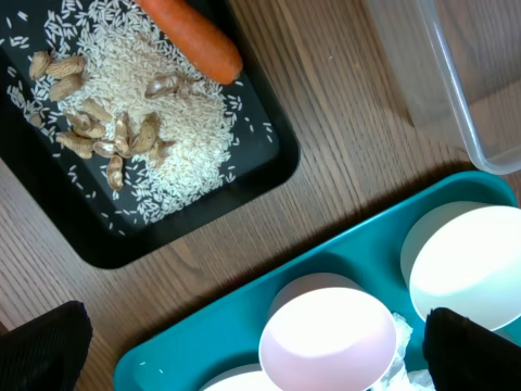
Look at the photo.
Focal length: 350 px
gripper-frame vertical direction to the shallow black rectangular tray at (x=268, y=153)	down
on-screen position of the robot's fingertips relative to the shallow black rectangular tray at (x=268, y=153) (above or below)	below
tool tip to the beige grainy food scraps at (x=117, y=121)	221 millimetres
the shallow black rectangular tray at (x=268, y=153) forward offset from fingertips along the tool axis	206 millimetres
